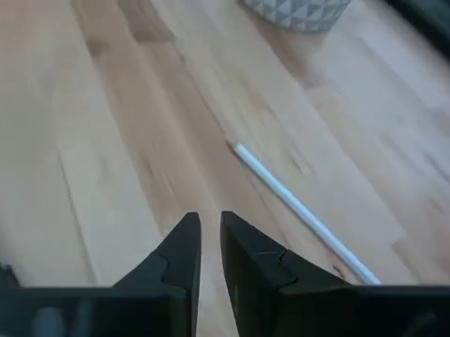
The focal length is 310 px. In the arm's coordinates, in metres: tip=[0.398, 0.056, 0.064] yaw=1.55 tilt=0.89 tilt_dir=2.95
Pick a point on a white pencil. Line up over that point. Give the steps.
White pencil: at (280, 191)
Where the gripper would land: (171, 267)
Offset right in the image ≈ 0.077 m
Offset up in the image ≈ 0.056 m
Image right, in the arm's axes = (cos(yaw), sin(yaw)) = (cos(1.55), sin(1.55)) = (0.021, 1.000)
Image up, in the arm's axes = (-sin(yaw), cos(yaw)) = (-1.000, 0.021)
Move = offset right × image right + offset up × image up = 0.077 × (0.021, 1.000) + 0.056 × (-1.000, 0.021) = (-0.054, 0.078) m
New position = tip + move = (0.398, 0.056) + (-0.054, 0.078) = (0.344, 0.134) m
Length of the move = √((-0.054)² + 0.078²) = 0.095 m
Lined up already (within 0.02 m)? 0.095 ≥ 0.02, so no
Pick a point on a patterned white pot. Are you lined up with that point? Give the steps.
Patterned white pot: at (302, 15)
Where the gripper would land: (171, 267)
Offset right in the image ≈ 0.127 m
Offset up in the image ≈ 0.251 m
Image right, in the arm's axes = (cos(yaw), sin(yaw)) = (cos(1.55), sin(1.55)) = (0.021, 1.000)
Image up, in the arm's axes = (-sin(yaw), cos(yaw)) = (-1.000, 0.021)
Move = offset right × image right + offset up × image up = 0.127 × (0.021, 1.000) + 0.251 × (-1.000, 0.021) = (-0.248, 0.132) m
New position = tip + move = (0.398, 0.056) + (-0.248, 0.132) = (0.150, 0.188) m
Length of the move = √((-0.248)² + 0.132²) = 0.281 m
Lined up (within 0.02 m)? 0.281 ≥ 0.02, so no
